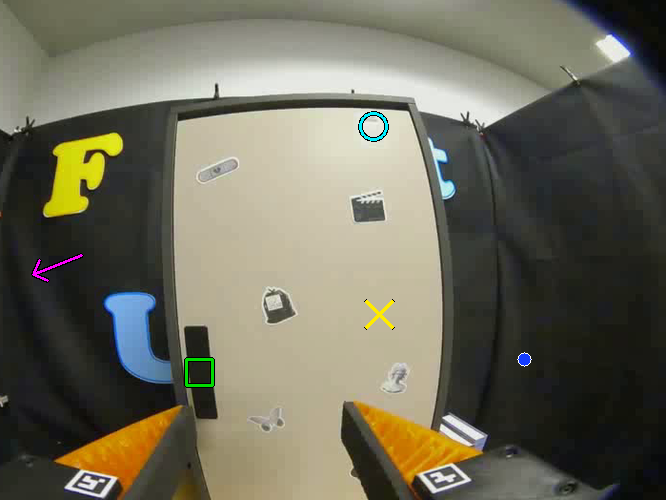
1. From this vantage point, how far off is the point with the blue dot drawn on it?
~855 mm
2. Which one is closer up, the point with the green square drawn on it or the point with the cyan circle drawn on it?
The point with the green square drawn on it
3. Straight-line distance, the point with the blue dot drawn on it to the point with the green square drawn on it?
~1010 mm
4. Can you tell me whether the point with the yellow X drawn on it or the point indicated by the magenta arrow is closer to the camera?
The point with the yellow X drawn on it
